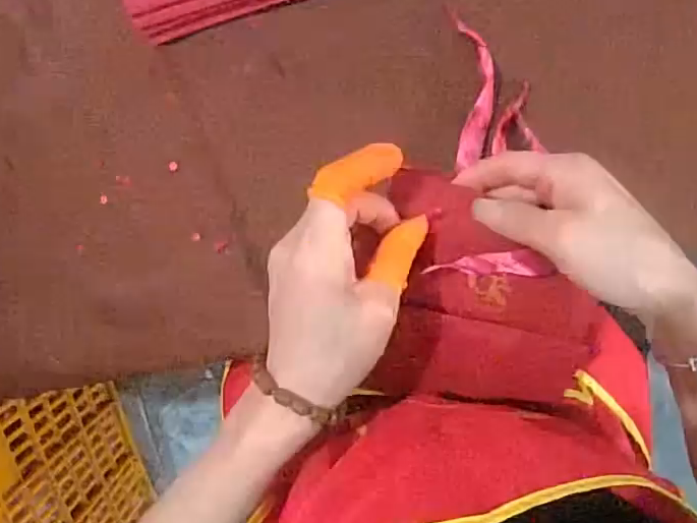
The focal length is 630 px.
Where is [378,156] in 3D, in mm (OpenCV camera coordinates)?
(14, -49, 290)

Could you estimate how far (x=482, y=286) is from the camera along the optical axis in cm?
34.2

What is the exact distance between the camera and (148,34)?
35.1 centimetres

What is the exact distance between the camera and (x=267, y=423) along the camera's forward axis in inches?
11.28

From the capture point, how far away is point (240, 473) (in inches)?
11.42

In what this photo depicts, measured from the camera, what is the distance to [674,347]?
0.900 ft

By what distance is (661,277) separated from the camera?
26.2 cm

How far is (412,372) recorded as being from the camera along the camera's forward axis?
35.3cm

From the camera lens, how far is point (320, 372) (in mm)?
281

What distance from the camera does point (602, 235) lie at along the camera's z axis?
0.889ft
